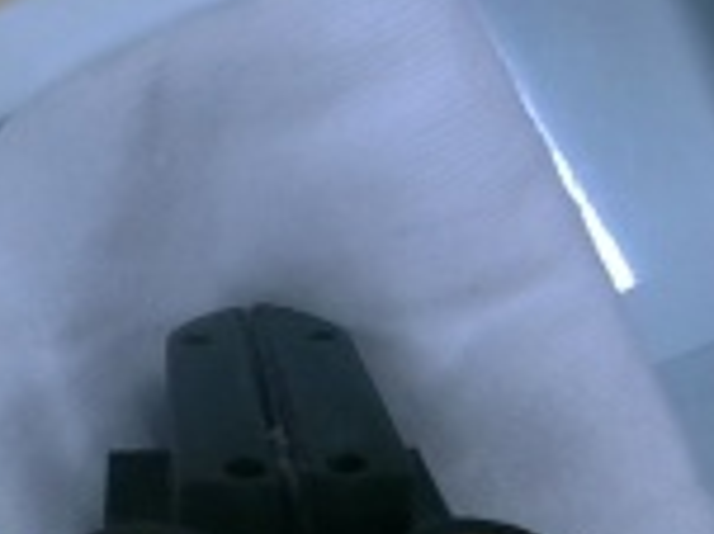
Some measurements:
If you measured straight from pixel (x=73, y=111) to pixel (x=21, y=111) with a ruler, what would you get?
0.6 cm
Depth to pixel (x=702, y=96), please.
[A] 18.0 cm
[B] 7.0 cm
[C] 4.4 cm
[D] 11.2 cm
A
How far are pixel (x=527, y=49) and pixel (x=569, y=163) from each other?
2.0 cm
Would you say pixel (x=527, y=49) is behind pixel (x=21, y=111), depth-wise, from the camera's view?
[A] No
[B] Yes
B
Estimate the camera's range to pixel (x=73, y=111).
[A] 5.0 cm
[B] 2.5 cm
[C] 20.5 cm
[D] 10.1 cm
D
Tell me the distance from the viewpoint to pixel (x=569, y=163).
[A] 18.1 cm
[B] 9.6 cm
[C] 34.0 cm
A
